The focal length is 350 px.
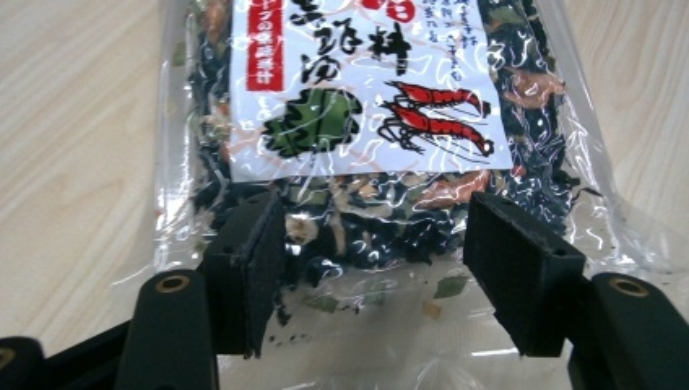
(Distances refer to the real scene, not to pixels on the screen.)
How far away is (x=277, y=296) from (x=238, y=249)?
0.041 metres

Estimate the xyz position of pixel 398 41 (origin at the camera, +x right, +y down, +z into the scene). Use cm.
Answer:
(2.2, -6.3, 14.3)

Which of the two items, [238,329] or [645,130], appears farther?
[645,130]

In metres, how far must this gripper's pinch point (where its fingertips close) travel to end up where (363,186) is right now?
0.014

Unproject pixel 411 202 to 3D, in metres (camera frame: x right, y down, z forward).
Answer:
(0.023, 0.002, 0.121)

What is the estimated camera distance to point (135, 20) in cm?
16.5

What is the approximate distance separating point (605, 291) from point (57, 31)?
0.739 feet

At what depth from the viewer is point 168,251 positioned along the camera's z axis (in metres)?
0.118

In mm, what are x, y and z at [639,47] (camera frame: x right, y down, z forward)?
(137, -69, 163)

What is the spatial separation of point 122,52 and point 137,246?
92 millimetres

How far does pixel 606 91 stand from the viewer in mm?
154

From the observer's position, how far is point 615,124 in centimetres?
14.8

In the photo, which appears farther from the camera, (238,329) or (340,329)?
(340,329)

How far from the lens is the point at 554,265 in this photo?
65mm

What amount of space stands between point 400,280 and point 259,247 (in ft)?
0.201

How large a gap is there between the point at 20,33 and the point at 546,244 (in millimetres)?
226

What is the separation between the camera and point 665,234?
0.427 feet

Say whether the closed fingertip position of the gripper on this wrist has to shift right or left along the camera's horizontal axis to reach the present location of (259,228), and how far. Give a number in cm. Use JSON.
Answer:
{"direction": "left", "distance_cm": 2.8}

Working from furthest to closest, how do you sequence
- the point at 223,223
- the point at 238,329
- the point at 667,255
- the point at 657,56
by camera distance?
1. the point at 657,56
2. the point at 667,255
3. the point at 223,223
4. the point at 238,329

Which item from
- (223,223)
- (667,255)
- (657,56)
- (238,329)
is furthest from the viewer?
(657,56)

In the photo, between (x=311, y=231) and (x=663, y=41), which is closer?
(x=311, y=231)

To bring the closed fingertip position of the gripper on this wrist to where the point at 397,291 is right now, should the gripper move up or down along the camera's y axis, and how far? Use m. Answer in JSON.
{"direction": "down", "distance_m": 0.025}

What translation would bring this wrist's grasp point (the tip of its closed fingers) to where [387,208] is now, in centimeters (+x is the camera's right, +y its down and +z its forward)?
(0.5, -0.3, 0.7)

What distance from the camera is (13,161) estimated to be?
5.43 inches

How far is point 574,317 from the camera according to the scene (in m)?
0.066

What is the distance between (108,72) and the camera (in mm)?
154

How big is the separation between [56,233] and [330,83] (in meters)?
0.115
